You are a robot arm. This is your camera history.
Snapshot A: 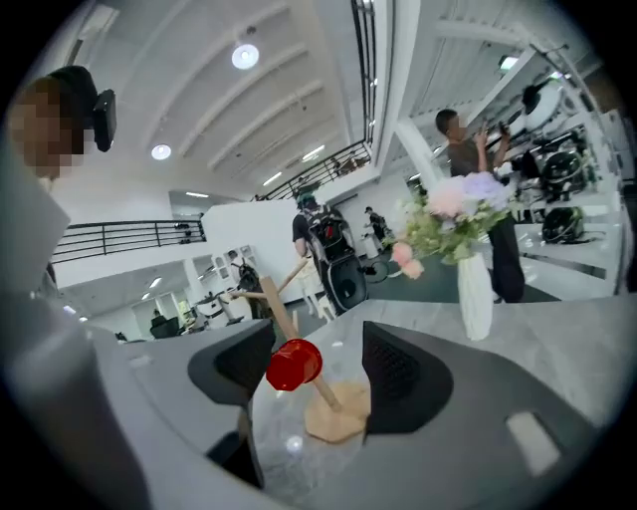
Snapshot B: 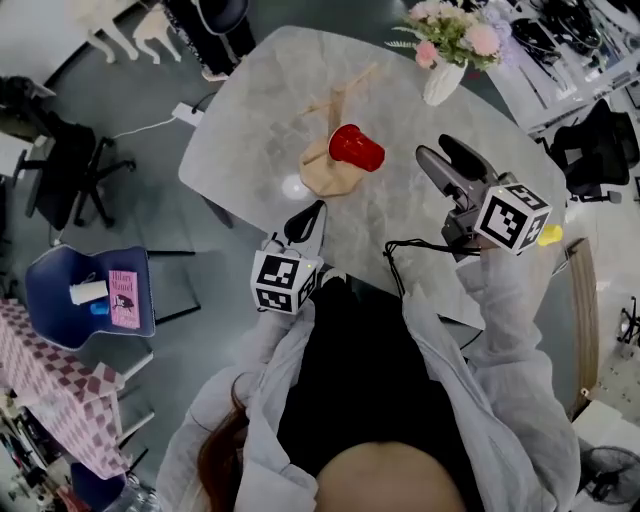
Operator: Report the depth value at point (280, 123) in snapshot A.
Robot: 4.70 metres
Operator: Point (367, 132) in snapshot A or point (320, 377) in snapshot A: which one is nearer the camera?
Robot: Point (320, 377) in snapshot A
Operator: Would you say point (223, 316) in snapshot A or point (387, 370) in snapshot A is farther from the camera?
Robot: Point (223, 316) in snapshot A
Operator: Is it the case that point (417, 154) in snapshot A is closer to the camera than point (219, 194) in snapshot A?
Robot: Yep
